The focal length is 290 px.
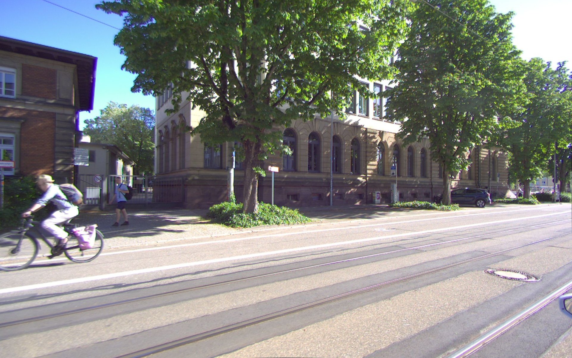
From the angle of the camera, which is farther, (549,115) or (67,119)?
(549,115)

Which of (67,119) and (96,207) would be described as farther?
(67,119)

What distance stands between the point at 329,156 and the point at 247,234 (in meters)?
13.4

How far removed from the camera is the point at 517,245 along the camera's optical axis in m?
7.64

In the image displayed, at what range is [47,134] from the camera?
536 inches

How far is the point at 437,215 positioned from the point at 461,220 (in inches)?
111

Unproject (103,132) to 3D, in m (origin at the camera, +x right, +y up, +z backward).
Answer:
(-37.26, 9.31, -59.08)

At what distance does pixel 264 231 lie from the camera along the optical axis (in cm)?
1054

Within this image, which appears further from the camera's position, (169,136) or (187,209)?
(169,136)

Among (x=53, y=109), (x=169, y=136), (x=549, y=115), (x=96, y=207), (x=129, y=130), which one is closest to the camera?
(x=96, y=207)

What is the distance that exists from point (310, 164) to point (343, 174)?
323 cm

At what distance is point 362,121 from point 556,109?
19.0 m

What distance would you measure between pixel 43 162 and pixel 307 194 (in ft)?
49.2

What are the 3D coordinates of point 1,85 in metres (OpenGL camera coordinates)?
(-12.64, 4.06, -12.94)

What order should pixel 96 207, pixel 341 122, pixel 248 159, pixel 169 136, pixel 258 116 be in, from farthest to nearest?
pixel 341 122 → pixel 169 136 → pixel 248 159 → pixel 258 116 → pixel 96 207

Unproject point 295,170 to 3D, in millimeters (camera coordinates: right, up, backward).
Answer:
(527, 727, -20908)

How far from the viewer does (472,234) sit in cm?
931

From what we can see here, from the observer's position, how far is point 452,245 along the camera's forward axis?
7.46 meters

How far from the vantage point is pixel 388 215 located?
1595 cm

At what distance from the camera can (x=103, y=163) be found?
27.7m

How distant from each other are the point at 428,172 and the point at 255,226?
25160 millimetres

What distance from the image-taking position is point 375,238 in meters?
8.70

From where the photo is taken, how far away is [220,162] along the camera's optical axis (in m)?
18.8
